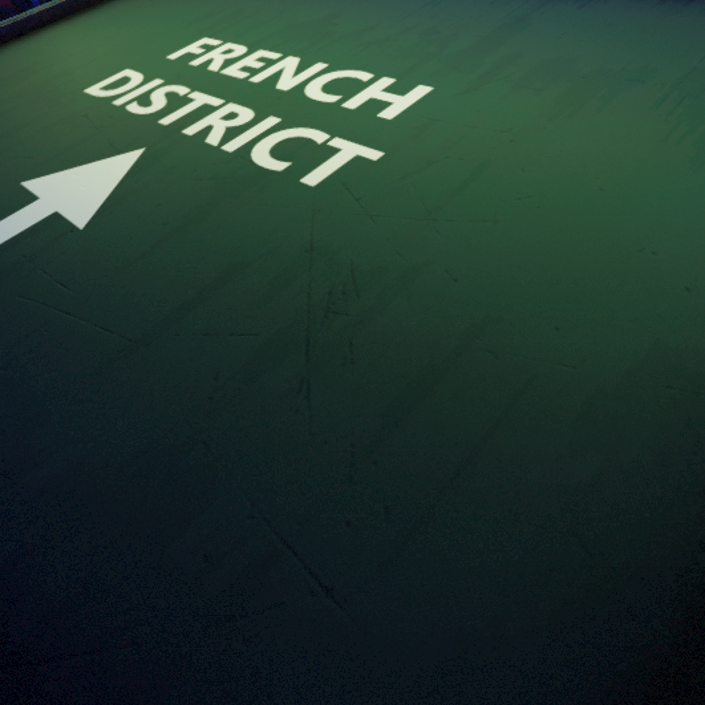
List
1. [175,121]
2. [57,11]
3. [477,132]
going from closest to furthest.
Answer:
[477,132] → [175,121] → [57,11]

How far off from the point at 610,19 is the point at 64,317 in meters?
3.95

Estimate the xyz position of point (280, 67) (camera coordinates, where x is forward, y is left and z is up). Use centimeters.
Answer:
(341, 56, 218)

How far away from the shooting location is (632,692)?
36.9 inches

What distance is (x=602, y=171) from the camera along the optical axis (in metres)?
2.12

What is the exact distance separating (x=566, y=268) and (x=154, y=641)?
6.28ft

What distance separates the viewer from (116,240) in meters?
2.27

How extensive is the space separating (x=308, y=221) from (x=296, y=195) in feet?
0.80

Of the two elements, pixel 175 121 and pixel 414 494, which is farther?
pixel 175 121

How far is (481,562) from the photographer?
3.72 ft

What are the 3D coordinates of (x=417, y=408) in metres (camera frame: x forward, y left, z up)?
(1.45, -0.22, -0.19)

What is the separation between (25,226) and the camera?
2473 mm

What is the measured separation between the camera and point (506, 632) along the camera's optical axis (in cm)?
103

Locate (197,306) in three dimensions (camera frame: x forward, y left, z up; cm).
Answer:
(189, 70, 20)

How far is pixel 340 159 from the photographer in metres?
2.48

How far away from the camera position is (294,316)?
70.1 inches

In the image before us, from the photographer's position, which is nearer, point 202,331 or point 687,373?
point 687,373

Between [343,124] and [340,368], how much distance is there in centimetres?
186

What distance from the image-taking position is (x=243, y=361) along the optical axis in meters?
1.66

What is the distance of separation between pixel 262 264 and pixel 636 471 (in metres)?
1.65

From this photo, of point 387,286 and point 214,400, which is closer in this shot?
point 214,400

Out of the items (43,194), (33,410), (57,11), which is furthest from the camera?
(57,11)

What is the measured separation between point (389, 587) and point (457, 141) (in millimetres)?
2281
